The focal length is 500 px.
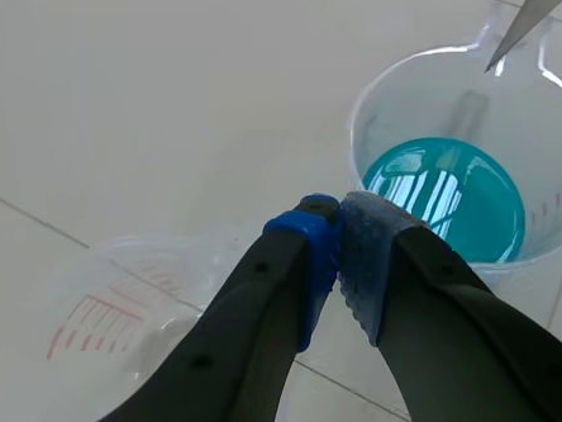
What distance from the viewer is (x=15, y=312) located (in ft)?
0.856

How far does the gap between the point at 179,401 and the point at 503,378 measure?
0.141 feet

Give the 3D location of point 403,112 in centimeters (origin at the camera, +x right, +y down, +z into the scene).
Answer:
(5.6, -4.5, 22.5)

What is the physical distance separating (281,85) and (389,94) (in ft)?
0.348

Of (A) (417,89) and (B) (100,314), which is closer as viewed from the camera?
(A) (417,89)

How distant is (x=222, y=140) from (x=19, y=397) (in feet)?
0.548

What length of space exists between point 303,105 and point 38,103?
0.537 ft

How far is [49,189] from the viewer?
286mm

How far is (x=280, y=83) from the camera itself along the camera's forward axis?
0.988ft

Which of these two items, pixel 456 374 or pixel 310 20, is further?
pixel 310 20

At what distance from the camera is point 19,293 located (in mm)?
265

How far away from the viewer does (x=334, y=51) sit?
0.307 meters

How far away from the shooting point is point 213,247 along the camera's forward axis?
0.870 feet

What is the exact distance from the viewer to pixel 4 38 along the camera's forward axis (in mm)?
330

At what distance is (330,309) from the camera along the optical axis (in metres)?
0.247

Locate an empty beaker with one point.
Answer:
(114, 311)

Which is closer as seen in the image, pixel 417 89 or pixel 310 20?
pixel 417 89

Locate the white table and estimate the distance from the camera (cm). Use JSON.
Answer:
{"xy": [76, 76], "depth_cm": 31.4}

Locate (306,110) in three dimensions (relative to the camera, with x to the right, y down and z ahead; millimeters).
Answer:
(15, -59, 292)
